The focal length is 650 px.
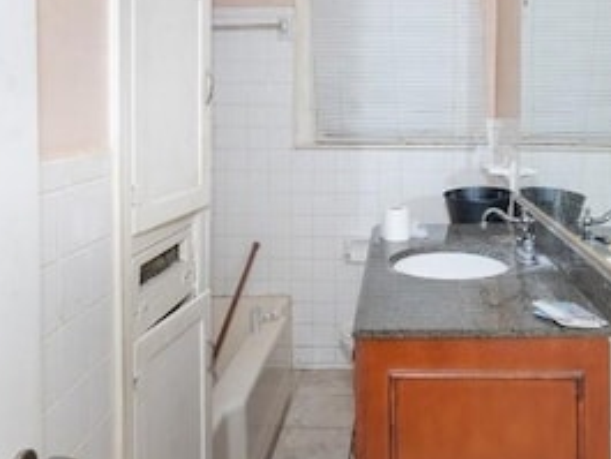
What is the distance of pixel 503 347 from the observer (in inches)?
56.1

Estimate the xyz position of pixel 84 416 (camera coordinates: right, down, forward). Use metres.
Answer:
(-0.35, 0.30, 1.24)

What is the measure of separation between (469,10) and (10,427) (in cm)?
273

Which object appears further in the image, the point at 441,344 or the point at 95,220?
the point at 441,344

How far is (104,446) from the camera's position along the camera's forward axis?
1.34 m

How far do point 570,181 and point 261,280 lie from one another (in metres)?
1.89

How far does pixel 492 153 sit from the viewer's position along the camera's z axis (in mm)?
3038

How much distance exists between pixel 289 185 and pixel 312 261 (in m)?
0.39

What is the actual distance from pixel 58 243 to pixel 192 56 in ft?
2.20

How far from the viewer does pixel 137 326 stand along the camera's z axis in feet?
4.70

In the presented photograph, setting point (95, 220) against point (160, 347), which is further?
point (160, 347)

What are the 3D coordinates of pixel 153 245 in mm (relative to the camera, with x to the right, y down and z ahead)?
(-306, 21, 1488)

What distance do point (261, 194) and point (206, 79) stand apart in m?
1.63

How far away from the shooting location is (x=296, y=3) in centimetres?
310

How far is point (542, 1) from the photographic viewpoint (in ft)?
6.42

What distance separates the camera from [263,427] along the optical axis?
262 cm

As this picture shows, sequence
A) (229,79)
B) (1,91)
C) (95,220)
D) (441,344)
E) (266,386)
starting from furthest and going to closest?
(229,79) → (266,386) → (441,344) → (95,220) → (1,91)

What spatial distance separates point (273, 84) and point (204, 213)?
1595mm

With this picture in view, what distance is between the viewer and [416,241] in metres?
2.38

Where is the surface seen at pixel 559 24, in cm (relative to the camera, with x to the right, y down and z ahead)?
(75, -61, 179)

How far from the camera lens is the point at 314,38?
314cm

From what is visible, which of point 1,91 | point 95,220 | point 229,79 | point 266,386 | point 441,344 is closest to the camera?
point 1,91

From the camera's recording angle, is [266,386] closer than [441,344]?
No
